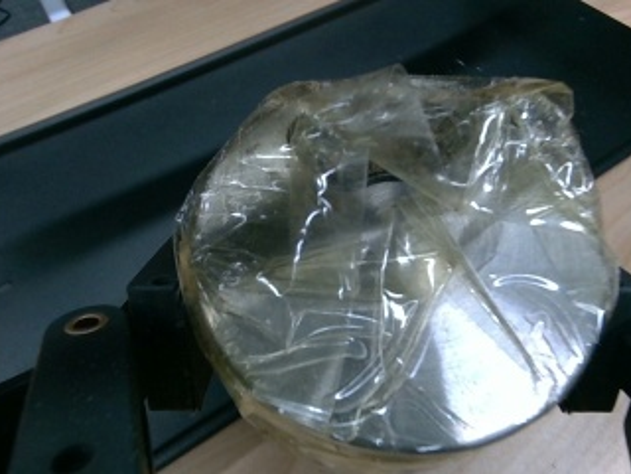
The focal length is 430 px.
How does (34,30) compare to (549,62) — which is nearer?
(549,62)

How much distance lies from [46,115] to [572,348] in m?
0.31

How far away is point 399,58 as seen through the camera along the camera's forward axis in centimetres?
26.4

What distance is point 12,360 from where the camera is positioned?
0.580 ft

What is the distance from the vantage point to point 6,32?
144.3cm

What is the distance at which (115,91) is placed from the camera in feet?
0.83

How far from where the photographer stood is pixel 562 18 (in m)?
0.27

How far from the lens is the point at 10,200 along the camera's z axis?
22.1 cm

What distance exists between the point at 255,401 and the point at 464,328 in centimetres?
3.6

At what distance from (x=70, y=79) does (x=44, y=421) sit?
0.30 metres

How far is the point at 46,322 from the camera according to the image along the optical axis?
0.606 feet

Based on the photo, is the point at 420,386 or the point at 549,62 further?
the point at 549,62

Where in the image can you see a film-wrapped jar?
(399,267)

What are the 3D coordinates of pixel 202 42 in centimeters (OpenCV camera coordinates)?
(-8.0, -13.7, 30.4)

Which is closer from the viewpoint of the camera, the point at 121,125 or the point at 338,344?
the point at 338,344

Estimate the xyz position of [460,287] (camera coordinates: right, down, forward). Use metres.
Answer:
(0.026, 0.009, 0.074)

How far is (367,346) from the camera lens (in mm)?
70
